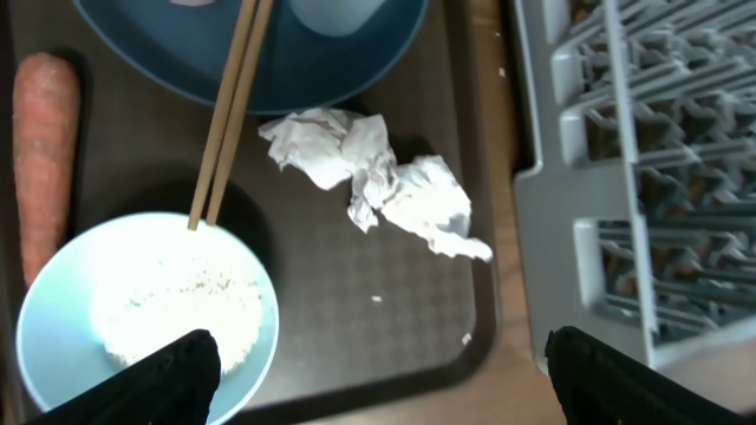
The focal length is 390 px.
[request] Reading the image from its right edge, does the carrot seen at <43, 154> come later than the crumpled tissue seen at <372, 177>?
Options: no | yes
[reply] yes
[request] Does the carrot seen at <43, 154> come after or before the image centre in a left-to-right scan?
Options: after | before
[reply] before
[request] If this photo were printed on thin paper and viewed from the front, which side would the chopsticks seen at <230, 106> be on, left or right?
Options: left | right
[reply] left
